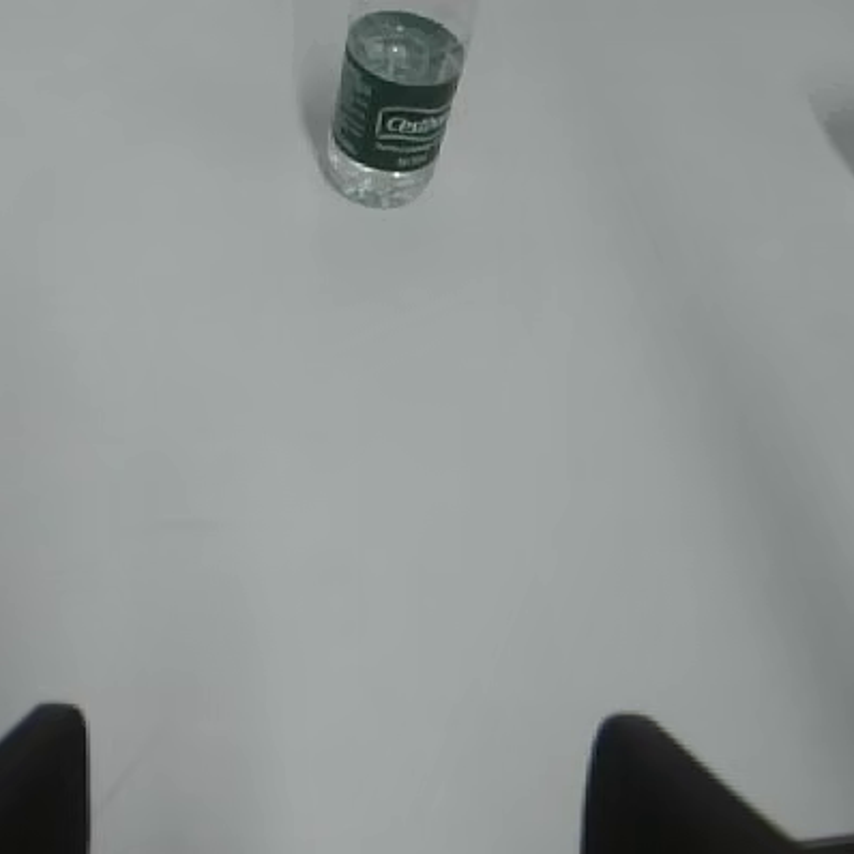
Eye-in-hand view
Lateral shift needed to align the end effector with the bottle @ x=404, y=48? Use a full sentence. The side offset from the fingertips to the bottle @ x=404, y=48 works out to 0.030 m to the right.
Is the bottle @ x=404, y=48 beyond where the jaws end up after a 0.3 m advance along their pointing direction? True or false? True.
